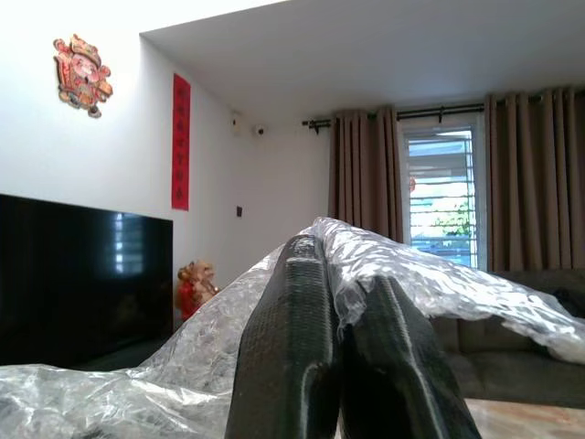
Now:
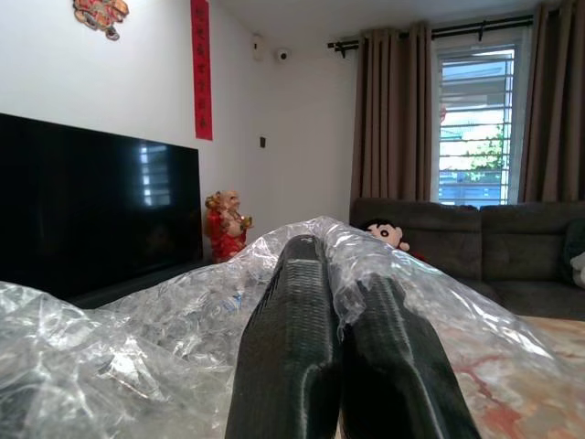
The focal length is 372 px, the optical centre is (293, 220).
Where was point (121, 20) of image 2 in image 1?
[104, 100]
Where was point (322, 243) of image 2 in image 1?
on the gripper
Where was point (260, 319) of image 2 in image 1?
on the gripper
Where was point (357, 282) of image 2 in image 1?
on the gripper
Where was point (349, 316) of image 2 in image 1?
on the gripper
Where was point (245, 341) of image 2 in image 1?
on the gripper
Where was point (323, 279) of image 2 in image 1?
on the gripper
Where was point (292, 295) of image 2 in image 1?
on the gripper
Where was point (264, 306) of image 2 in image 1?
on the gripper
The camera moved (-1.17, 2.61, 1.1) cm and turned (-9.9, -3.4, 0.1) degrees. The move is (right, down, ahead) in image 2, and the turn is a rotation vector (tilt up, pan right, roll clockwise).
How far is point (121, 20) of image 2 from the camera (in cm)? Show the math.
Match in image 1: (104, 100)
Lens distortion: small
With the camera's turn undone = (104, 100) rotated by (9.9, 3.4, -0.1) degrees = (118, 29)
Disparity in y = 29 - 20 = 9 px, too small to triangulate
Depth by eye ≈ 120.0 cm
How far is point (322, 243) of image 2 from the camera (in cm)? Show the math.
Match in image 1: it moves with the camera, so can't triangulate
Depth by eye ≈ 9.4 cm
